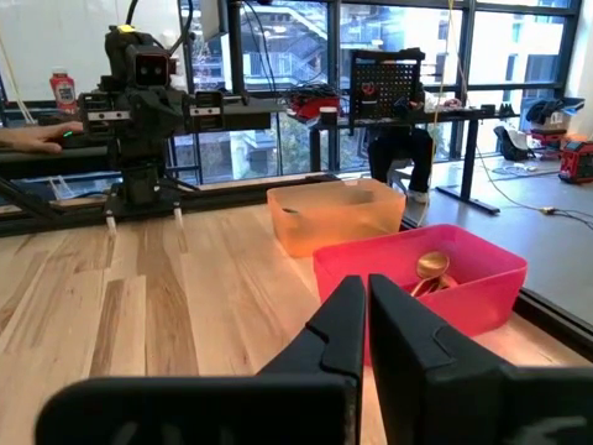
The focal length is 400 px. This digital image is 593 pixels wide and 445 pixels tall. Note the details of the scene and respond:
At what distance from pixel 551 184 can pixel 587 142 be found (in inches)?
19.33

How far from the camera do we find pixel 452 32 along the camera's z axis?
13.181 ft

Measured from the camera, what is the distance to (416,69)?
7.870 feet

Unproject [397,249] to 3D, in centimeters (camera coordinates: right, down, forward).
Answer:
(11.8, 3.1, 46.2)

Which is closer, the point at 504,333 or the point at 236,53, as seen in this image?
the point at 504,333

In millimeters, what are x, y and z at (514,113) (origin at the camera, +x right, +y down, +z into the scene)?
(1660, -833, 2930)

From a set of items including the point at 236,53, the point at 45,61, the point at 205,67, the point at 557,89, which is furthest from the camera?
the point at 557,89

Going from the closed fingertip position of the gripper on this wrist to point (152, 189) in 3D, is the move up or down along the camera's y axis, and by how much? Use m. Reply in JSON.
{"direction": "up", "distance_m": 0.076}

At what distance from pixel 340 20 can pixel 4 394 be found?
3.759 metres

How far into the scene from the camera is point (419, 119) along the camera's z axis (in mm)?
2472

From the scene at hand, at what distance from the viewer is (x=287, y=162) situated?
3.629m

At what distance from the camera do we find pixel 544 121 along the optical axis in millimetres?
4505

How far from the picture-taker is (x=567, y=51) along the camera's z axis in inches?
174.72

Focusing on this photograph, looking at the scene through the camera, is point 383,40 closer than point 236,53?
No

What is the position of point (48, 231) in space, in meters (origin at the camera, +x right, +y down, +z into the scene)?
(-0.402, 0.015, 0.682)

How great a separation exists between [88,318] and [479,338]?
0.402 m

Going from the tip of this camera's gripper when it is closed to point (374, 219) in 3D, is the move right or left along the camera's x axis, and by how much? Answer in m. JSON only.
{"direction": "right", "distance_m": 0.094}

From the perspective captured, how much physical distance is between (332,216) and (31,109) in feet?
9.697

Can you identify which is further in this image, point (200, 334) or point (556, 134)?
point (556, 134)

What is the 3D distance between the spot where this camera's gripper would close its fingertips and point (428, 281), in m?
0.355

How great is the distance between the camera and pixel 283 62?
3.473 meters

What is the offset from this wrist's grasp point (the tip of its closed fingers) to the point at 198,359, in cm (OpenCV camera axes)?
(-10.7, 10.5, 26.2)

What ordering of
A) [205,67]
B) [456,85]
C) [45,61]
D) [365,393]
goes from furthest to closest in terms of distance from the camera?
[456,85]
[205,67]
[45,61]
[365,393]

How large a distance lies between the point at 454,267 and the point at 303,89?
8.048ft

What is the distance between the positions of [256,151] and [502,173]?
8.201 feet

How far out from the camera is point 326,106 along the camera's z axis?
8.720ft

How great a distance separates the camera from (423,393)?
0.059m
